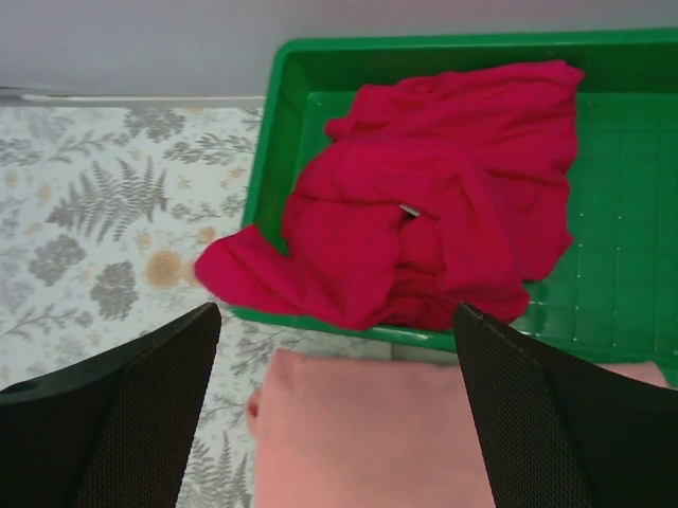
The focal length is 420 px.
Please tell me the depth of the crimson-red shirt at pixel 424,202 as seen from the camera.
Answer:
30.5 centimetres.
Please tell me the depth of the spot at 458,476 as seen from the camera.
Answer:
22.3 centimetres.
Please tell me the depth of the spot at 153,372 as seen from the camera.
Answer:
9.6 centimetres.
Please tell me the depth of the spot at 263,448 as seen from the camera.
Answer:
25.5 centimetres.
